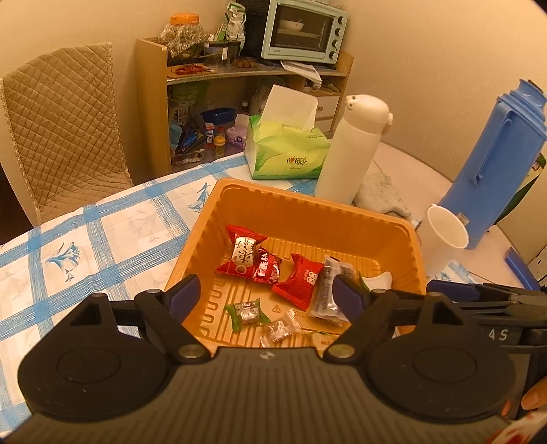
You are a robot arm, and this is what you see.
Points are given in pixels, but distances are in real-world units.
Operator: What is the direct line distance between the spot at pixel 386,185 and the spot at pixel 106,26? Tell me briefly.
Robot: Approximately 43.2 inches.
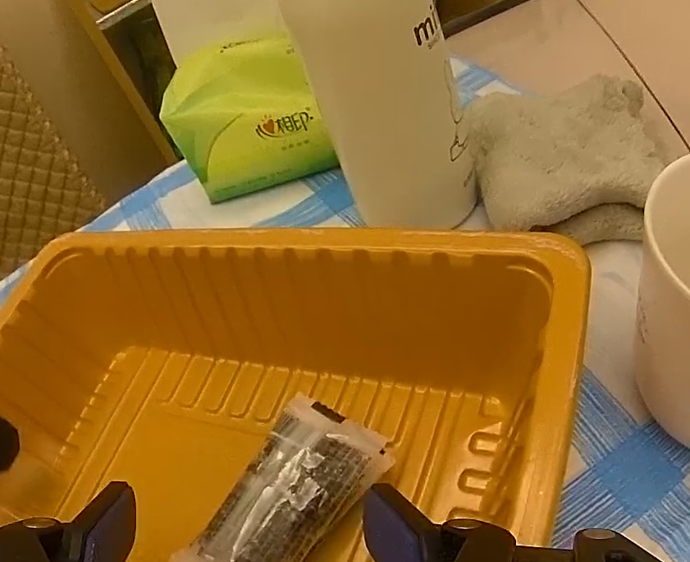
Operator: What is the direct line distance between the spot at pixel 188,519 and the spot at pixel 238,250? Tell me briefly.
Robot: Approximately 4.6 inches.
